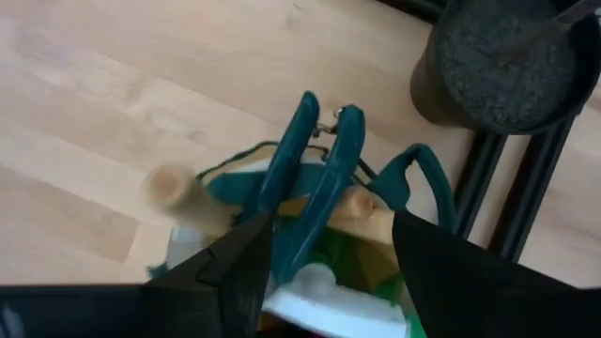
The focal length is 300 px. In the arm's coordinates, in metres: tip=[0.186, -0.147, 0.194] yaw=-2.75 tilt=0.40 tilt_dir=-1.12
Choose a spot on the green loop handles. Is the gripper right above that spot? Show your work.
Green loop handles: pixel (331, 188)
Where the gripper would land: (325, 210)
Gap right in the image: about 0.003 m
Gap up in the image: about 0.011 m
Image right, in the arm's axes = (cos(yaw), sin(yaw)) = (cos(-2.75), sin(-2.75)) = (-0.924, -0.382)
Image up, in the arm's axes = (-sin(yaw), cos(yaw)) = (0.382, -0.924)
Move = gap right * image right + gap up * image up = 0.003 * (-0.924, -0.382) + 0.011 * (0.382, -0.924) = (0.001, -0.011) m
New position = tip + move = (0.186, -0.147) + (0.001, -0.011) = (0.187, -0.158) m
Length of the move = sqrt(0.001^2 + (-0.011)^2) = 0.011 m
Lined up (within 0.02 m)? 0.011 < 0.02, so yes
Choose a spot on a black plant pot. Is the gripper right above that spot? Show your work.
Black plant pot: pixel (503, 65)
Where the gripper would land: (325, 210)
Gap right in the image: about 0.135 m
Gap up in the image: about 0.099 m
Image right, in the arm's axes = (cos(yaw), sin(yaw)) = (cos(-2.75), sin(-2.75)) = (-0.924, -0.382)
Image up, in the arm's axes = (-sin(yaw), cos(yaw)) = (0.382, -0.924)
Move = gap right * image right + gap up * image up = 0.135 * (-0.924, -0.382) + 0.099 * (0.382, -0.924) = (-0.087, -0.143) m
New position = tip + move = (0.186, -0.147) + (-0.087, -0.143) = (0.099, -0.290) m
Length of the move = sqrt((-0.087)^2 + (-0.143)^2) = 0.167 m
Lined up (within 0.02 m)? 0.167 >= 0.02, so no
